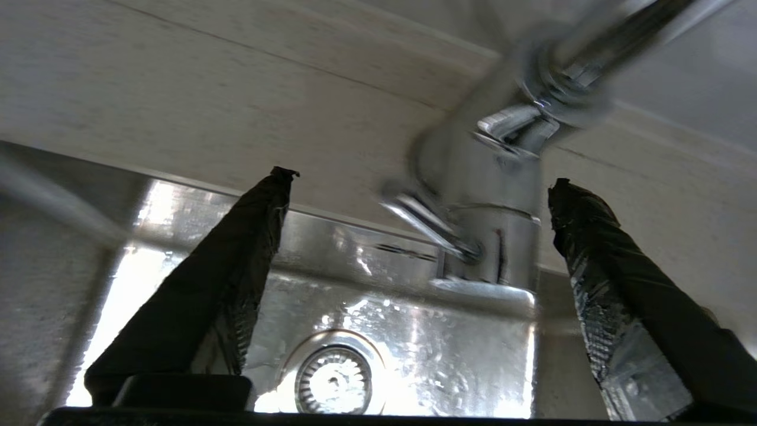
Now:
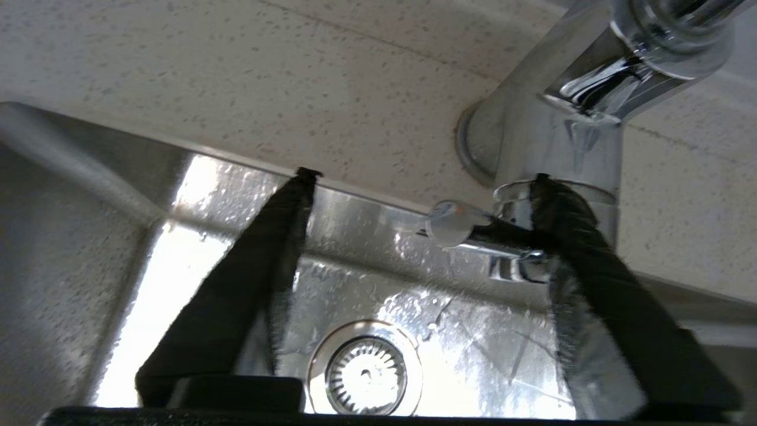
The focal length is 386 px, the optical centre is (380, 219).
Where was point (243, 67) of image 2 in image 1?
[212, 102]
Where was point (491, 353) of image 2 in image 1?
[452, 356]
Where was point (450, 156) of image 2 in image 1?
[404, 179]
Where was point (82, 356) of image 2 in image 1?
[44, 382]
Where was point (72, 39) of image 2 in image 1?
[44, 77]
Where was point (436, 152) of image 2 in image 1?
[391, 176]
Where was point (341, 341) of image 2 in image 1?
[309, 351]
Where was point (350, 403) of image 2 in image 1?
[319, 411]
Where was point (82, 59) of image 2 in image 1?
[55, 96]
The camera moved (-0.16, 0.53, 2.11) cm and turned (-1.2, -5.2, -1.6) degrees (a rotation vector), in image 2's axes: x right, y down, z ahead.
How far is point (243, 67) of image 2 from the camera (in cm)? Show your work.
Match in image 1: (212, 102)
Lens distortion: small
Corrected for the turn = (212, 102) rotated by (1.2, 5.2, 1.6) degrees = (255, 93)
Shift in y = 93 − 67 = 26 px
Pixels from centre = 93 − 219 = -126 px
Depth = (focal length × move down − pixels from centre × move ahead) ÷ shift = (386 × 0.53 − (-126) × 2.11) ÷ 26 = (204.58 − (-265.86)) ÷ 26 = 470.44 ÷ 26 = 18.1 cm
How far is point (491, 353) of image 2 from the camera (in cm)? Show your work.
Match in image 1: (452, 356)
Lens distortion: small
Corrected for the turn = (452, 356) rotated by (1.2, 5.2, 1.6) degrees = (484, 352)
Shift in x = 484 − 491 = -7 px, too small to triangulate
Depth by eye ≈ 38.6 cm
